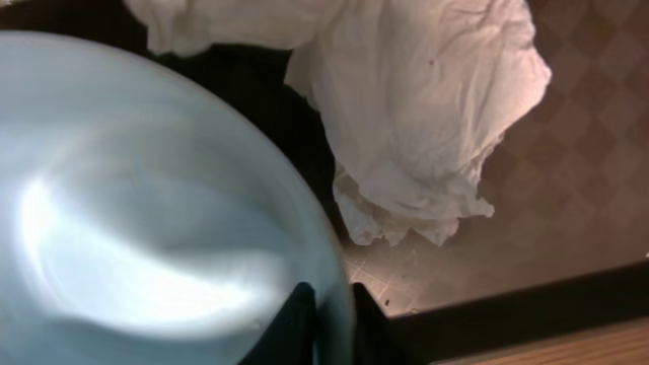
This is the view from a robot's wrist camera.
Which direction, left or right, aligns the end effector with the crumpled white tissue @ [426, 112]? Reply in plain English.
In this image, the crumpled white tissue @ [426, 112] sits on the gripper's right.
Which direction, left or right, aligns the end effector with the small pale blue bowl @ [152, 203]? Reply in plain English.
In this image, the small pale blue bowl @ [152, 203] sits on the gripper's left.
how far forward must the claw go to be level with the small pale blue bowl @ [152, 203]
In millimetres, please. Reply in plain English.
In the pointing direction, the distance still to close between the jaws and the small pale blue bowl @ [152, 203] is 21 millimetres.
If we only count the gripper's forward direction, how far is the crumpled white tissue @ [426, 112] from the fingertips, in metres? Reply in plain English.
For the fingertips to be even with the crumpled white tissue @ [426, 112], the arm must advance 0.012 metres.
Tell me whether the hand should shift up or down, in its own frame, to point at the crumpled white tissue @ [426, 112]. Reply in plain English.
In the gripper frame, pointing straight at the crumpled white tissue @ [426, 112] requires the gripper to move up.
